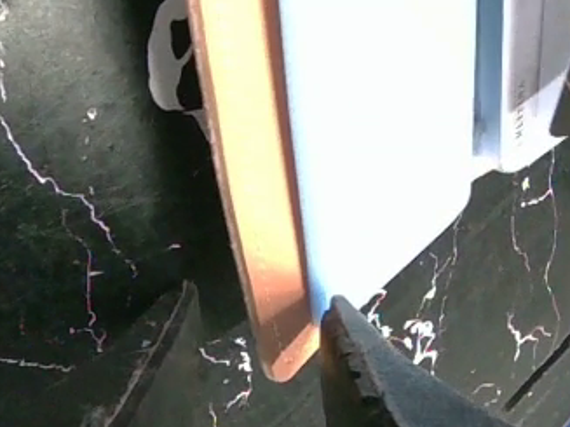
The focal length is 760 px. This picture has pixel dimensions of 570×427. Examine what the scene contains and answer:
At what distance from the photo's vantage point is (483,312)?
24.3cm

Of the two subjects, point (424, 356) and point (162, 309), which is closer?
point (162, 309)

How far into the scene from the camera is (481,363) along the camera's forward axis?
0.26 m

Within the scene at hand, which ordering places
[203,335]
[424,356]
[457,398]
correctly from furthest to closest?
[424,356] → [203,335] → [457,398]

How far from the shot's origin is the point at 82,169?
12.2 cm

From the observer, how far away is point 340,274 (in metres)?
0.15

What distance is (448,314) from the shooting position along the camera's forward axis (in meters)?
0.23

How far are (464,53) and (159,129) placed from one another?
66 millimetres

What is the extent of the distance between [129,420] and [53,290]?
51 millimetres

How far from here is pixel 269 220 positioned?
12.7 cm

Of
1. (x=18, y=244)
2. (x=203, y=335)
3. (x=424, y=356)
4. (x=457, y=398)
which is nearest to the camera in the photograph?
(x=457, y=398)

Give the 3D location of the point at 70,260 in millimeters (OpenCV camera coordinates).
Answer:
(-37, 8, 128)

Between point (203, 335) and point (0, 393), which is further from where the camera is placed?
point (203, 335)

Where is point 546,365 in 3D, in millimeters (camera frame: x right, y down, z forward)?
(104, 60, 303)

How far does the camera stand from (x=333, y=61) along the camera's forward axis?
123 mm

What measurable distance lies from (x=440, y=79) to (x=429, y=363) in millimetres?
111

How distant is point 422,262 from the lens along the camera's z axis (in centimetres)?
20.4

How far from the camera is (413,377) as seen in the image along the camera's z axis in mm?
100

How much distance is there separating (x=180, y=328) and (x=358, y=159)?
0.04 m

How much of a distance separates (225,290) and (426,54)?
0.06 meters

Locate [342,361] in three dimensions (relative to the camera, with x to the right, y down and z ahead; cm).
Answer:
(0.8, 2.1, 10.9)

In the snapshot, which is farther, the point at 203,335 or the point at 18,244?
the point at 203,335

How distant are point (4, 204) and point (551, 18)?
0.12 m
